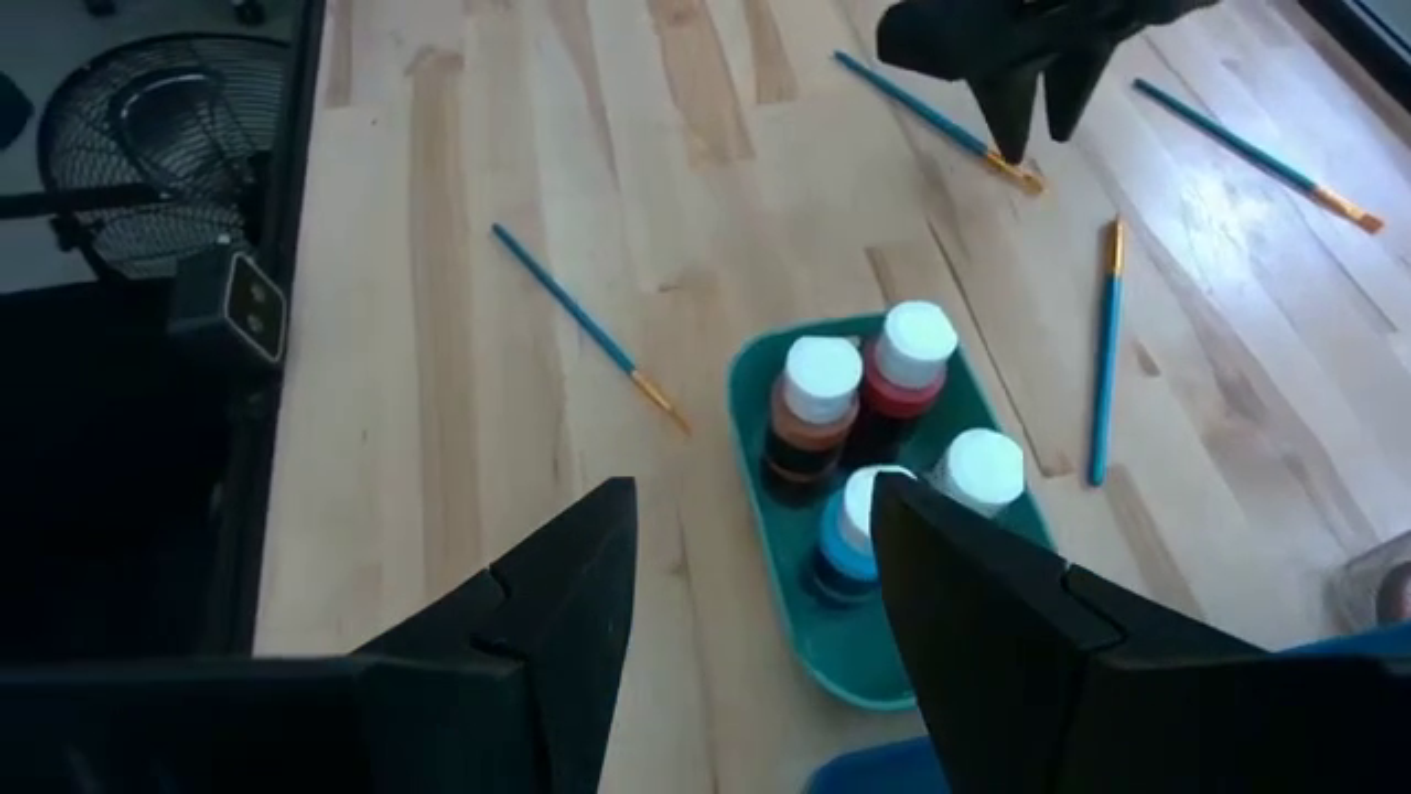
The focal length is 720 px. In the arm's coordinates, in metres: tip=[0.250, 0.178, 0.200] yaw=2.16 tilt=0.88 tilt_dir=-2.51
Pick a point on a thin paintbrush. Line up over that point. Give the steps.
Thin paintbrush: pixel (609, 345)
Going straight down, the gripper lands at: (753, 695)
Gap right in the image ≈ -0.070 m
Gap up in the image ≈ 0.168 m
Image right, in the arm's axes = (cos(yaw), sin(yaw)) = (cos(2.16), sin(2.16)) = (-0.556, 0.831)
Image up, in the arm's axes = (-sin(yaw), cos(yaw)) = (-0.831, -0.556)
Move = gap right · image right + gap up · image up = -0.070 · (-0.556, 0.831) + 0.168 · (-0.831, -0.556) = (-0.101, -0.152) m
New position = tip + move = (0.250, 0.178) + (-0.101, -0.152) = (0.149, 0.026) m
Length of the move = √((-0.101)² + (-0.152)²) = 0.182 m
Lined up to begin with (within 0.02 m)? 0.182 ≥ 0.02, so no
